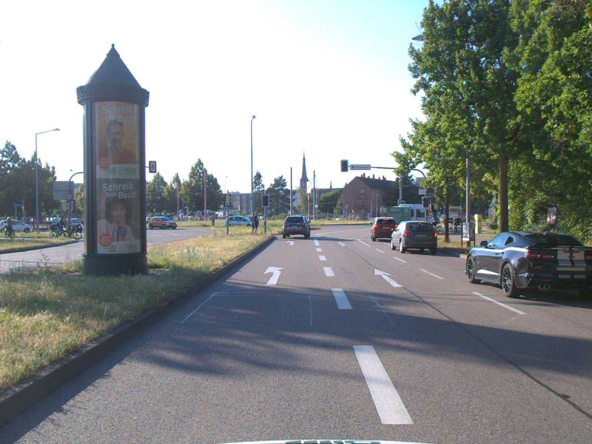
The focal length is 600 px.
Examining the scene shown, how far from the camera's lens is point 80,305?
8.81 meters

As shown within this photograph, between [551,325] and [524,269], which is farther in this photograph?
[524,269]

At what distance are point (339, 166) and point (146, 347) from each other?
4366 centimetres

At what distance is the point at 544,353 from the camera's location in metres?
7.03

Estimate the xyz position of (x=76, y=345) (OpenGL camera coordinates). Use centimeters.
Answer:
(-231, -123, -631)

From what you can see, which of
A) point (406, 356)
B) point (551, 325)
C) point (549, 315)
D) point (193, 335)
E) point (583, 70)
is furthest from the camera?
point (583, 70)

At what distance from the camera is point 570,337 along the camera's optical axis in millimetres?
8046

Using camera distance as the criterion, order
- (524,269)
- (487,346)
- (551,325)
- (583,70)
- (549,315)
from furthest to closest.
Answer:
(583,70), (524,269), (549,315), (551,325), (487,346)

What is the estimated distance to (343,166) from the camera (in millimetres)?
50071

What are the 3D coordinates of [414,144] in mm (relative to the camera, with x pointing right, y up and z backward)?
(6573, 4127, -33113)

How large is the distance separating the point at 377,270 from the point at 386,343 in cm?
1033

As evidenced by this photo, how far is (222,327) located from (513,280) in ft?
22.0

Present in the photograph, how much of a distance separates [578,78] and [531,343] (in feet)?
29.1

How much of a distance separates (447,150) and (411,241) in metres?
4.24

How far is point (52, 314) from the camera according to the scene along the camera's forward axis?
7754mm

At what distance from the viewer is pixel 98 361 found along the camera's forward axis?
6.45m

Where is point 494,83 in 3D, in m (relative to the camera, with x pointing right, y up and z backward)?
(7.45, 4.96, -22.36)

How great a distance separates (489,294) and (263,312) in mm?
5319

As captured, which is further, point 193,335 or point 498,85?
point 498,85

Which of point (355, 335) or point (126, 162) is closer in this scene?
point (355, 335)

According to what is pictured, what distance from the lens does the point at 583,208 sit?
27.8m

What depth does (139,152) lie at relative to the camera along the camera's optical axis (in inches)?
574

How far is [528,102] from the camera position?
1762cm
